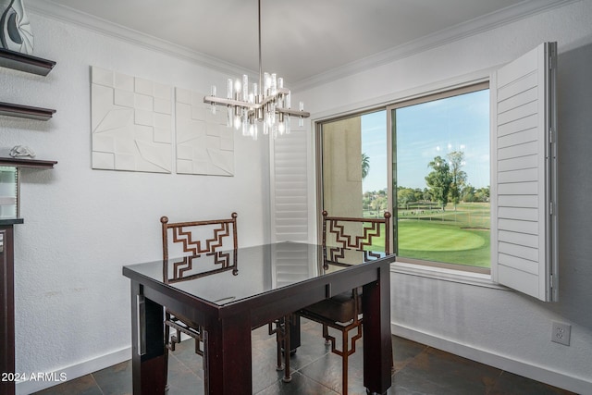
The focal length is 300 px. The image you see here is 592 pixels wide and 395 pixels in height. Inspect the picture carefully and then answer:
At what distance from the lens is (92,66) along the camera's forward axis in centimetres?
213

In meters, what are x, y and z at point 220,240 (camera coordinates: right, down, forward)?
(-0.57, 0.33, 2.31)

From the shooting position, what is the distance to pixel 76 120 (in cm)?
207

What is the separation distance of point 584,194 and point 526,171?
34cm

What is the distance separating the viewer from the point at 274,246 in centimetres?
233

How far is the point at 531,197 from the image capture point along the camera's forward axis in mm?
1813

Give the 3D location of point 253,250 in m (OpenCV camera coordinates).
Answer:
(-0.30, 0.38, 2.17)

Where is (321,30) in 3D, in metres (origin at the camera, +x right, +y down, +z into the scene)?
(0.19, -1.26, 2.30)

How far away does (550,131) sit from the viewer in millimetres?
1701

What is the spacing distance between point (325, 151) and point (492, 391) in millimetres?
2430

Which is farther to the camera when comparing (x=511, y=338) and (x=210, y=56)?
(x=210, y=56)

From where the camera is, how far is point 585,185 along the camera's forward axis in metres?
1.80

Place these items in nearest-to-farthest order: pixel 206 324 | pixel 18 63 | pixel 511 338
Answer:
1. pixel 206 324
2. pixel 18 63
3. pixel 511 338

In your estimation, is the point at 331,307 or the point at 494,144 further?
the point at 494,144

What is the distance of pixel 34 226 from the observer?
1.90m

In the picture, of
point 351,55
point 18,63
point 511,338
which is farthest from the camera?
point 351,55

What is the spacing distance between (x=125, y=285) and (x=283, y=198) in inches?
64.9

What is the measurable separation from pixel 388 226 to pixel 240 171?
1.56 meters

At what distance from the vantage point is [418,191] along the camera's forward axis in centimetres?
264

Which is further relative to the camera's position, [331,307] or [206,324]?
[331,307]

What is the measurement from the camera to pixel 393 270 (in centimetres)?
264

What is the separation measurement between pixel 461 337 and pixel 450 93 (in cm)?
188

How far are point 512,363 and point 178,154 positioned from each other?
9.56ft
